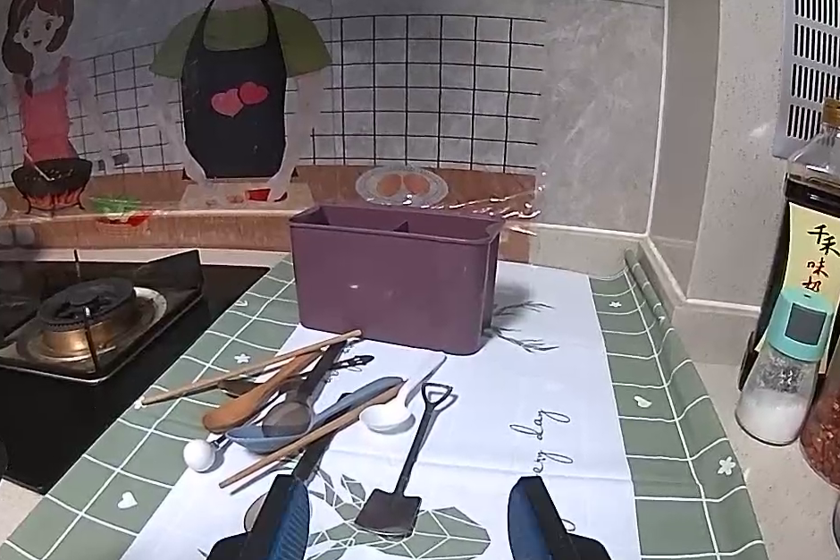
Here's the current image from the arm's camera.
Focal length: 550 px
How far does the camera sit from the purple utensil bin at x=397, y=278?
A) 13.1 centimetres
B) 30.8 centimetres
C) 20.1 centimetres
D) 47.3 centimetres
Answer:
D
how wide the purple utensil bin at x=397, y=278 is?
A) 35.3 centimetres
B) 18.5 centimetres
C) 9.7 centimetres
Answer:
B
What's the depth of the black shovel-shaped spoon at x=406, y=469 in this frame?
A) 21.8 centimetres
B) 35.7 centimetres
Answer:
B
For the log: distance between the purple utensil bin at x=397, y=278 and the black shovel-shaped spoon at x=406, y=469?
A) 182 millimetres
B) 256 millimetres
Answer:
A
